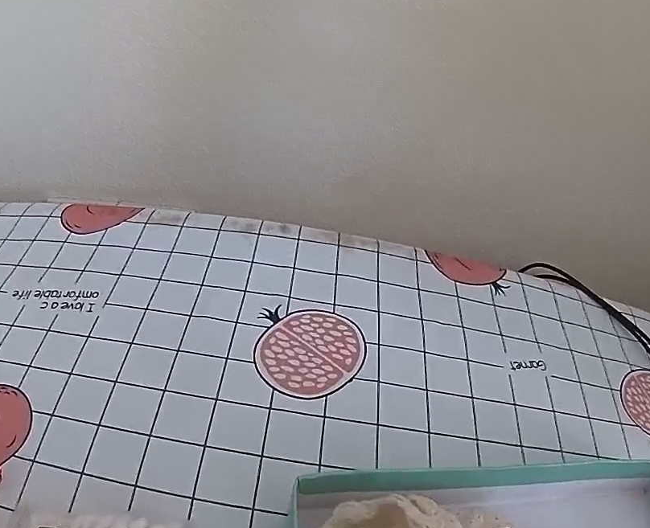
<question>Along the viewing direction, how far away is the spot at pixel x=18, y=367?
A) 234 mm B) 124 mm</question>
<answer>A)</answer>
<question>Could you estimate how far the spot at pixel x=423, y=300 is from the camera?
A) 1425 mm B) 674 mm C) 319 mm</question>
<answer>C)</answer>
<question>Verify: the spot at pixel x=601, y=415 has smaller depth from the camera than the spot at pixel x=221, y=242.
A) Yes B) No</question>
<answer>A)</answer>
<question>The spot at pixel x=77, y=309 closer than 200 mm to the lens?
A) No B) Yes</question>
<answer>A)</answer>
<question>If you measured from the camera, would the spot at pixel x=283, y=414 or the spot at pixel x=85, y=182 be closer?
A) the spot at pixel x=283, y=414 B) the spot at pixel x=85, y=182</question>
<answer>A)</answer>
